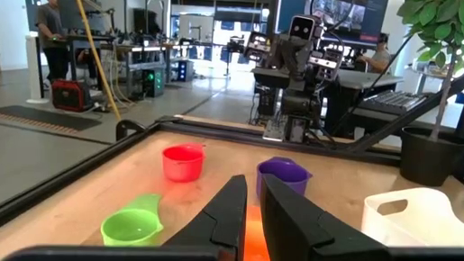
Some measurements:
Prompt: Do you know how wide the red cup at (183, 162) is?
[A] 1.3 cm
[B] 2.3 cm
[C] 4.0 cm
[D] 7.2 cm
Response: [D]

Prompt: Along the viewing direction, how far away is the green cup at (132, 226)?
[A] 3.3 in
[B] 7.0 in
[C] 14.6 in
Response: [C]

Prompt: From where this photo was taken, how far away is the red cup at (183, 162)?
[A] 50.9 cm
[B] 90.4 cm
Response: [A]

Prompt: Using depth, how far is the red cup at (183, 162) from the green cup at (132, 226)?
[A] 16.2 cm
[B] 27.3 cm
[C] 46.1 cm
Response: [A]

